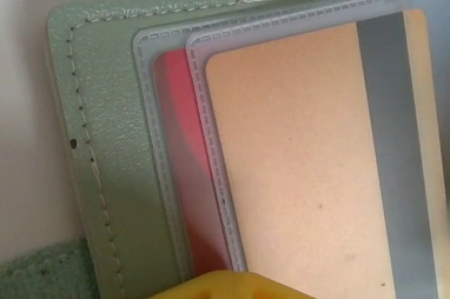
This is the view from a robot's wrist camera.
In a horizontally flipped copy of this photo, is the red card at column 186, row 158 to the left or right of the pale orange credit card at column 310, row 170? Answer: right
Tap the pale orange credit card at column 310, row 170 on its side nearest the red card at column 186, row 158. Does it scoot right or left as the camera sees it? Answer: right
